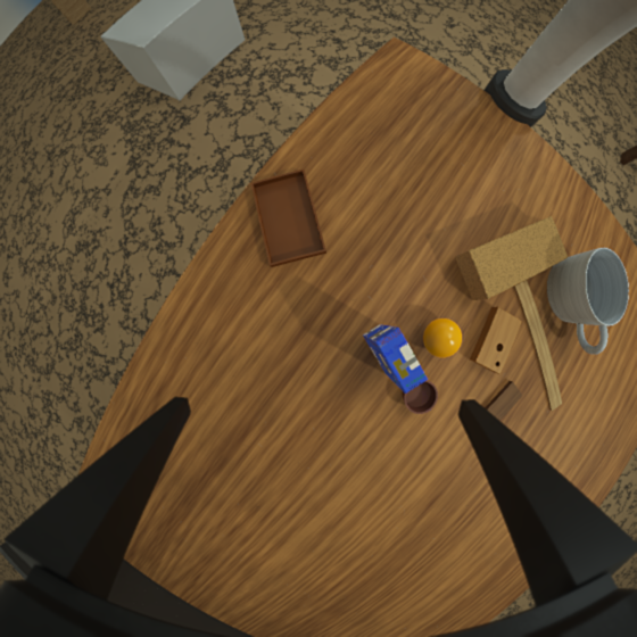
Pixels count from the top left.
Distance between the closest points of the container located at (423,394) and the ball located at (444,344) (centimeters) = 2.6
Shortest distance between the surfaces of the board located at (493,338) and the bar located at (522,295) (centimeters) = 1.5
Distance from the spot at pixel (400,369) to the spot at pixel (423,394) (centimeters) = 10.5
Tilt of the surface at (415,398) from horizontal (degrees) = 1
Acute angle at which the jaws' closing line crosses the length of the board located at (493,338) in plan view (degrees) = 65
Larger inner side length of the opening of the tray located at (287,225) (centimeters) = 9.0
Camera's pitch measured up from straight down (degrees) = 1
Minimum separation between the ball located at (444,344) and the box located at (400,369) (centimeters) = 2.6
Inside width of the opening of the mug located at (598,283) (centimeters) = 8.4
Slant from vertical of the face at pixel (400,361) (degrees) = 90
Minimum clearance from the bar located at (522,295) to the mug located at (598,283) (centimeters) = 2.6
